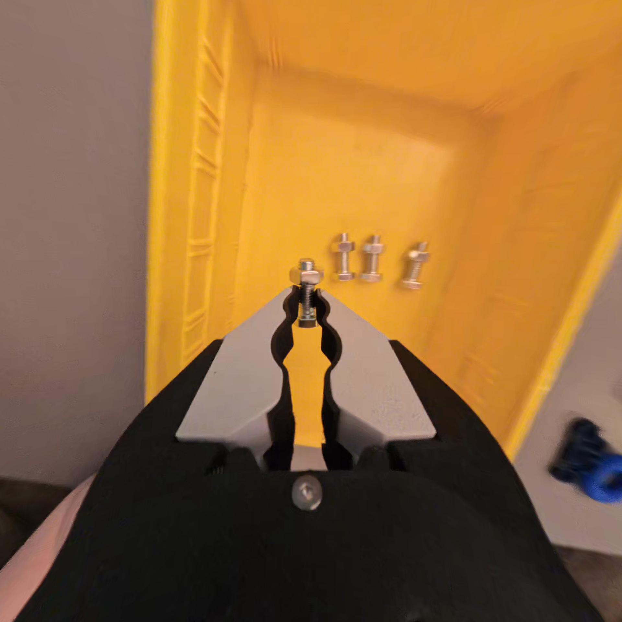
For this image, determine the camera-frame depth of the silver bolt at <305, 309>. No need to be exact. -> Approx. 6 inches
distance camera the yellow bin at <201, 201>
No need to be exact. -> Approx. 6 inches
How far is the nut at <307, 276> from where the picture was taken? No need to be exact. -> Approx. 5 inches
